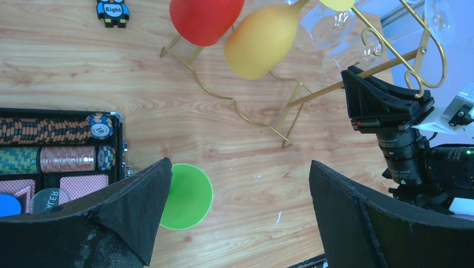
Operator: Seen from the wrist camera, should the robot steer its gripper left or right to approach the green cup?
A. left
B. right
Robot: A.
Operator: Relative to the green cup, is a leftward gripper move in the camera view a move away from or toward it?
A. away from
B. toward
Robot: B.
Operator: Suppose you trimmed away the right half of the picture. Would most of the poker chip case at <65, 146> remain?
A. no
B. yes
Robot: B.
